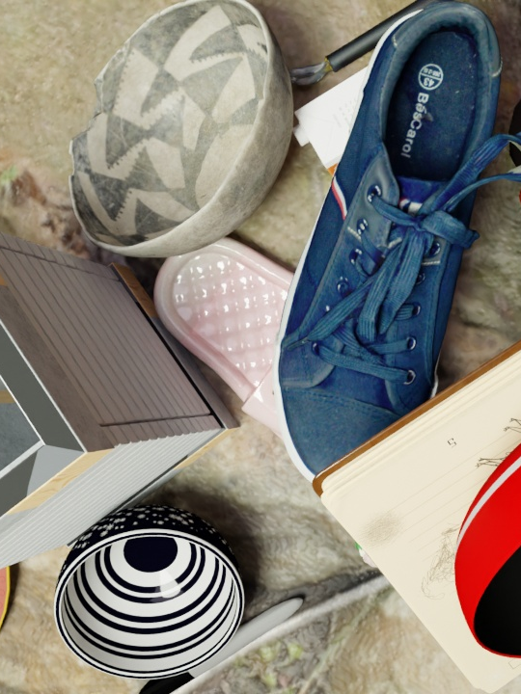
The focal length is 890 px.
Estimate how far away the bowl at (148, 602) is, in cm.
59.2
